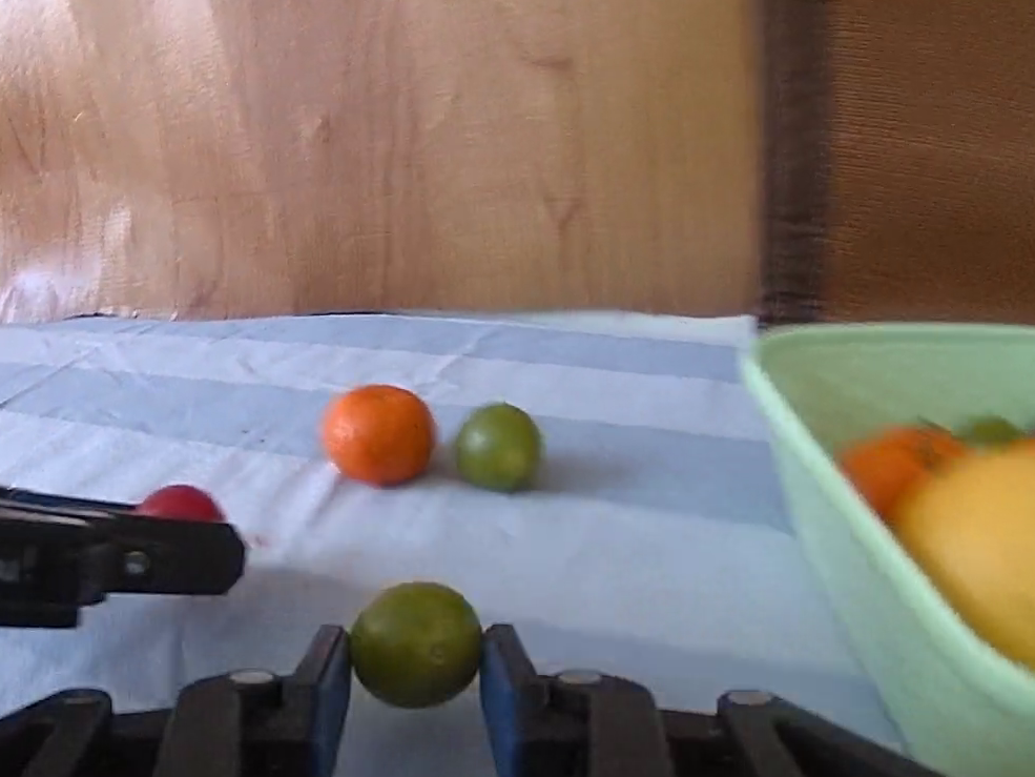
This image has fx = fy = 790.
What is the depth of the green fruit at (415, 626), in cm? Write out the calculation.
Physical size ≈ 2.3 cm
Edges: (415, 580), (415, 709)
Size in pixels = 709 - 580 = 129 px
Distance = focal length · physical size / size in pixels = 790 · 2.3 / 129 = 14.1 cm
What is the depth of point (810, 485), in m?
0.176
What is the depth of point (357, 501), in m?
0.260
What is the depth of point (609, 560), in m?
0.219
